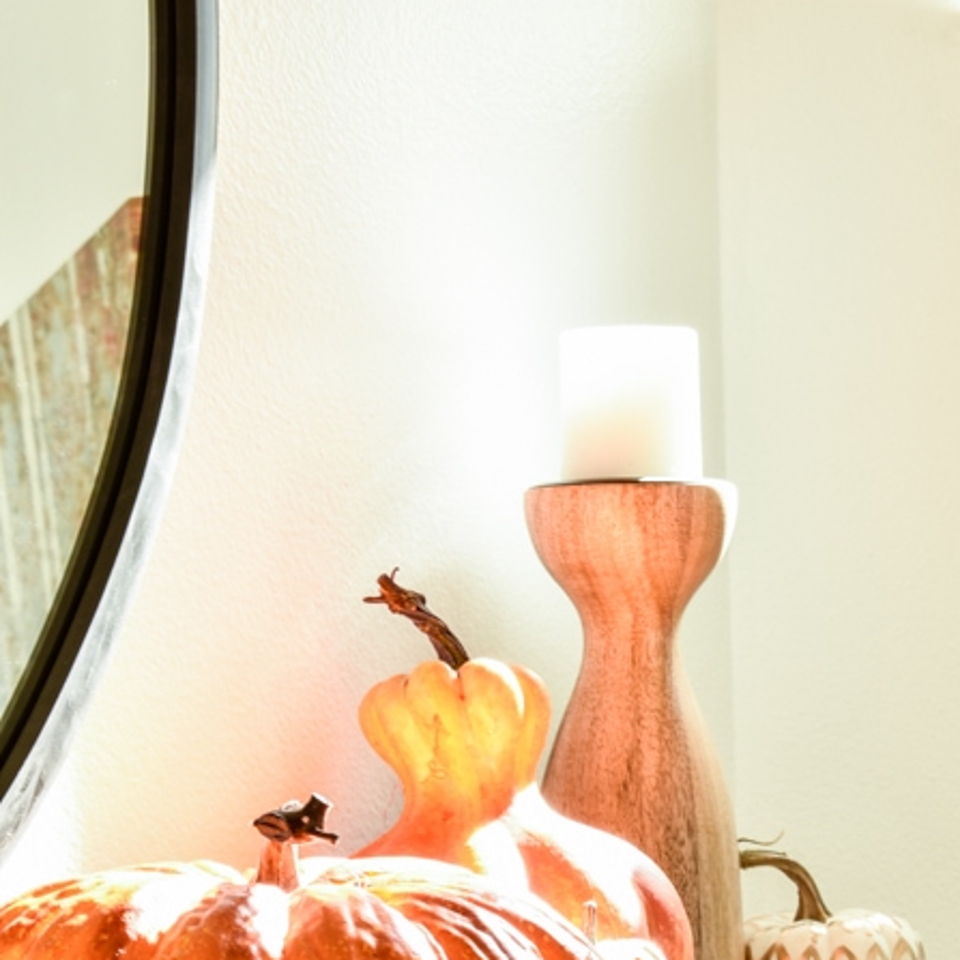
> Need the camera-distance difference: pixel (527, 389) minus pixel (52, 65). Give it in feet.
1.3 feet.
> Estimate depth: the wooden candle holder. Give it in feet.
5.1 feet.
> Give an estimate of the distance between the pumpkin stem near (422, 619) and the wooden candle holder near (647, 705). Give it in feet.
0.5 feet.
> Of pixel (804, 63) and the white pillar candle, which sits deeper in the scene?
Pixel (804, 63).
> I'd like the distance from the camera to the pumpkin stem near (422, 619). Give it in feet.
4.8 feet.
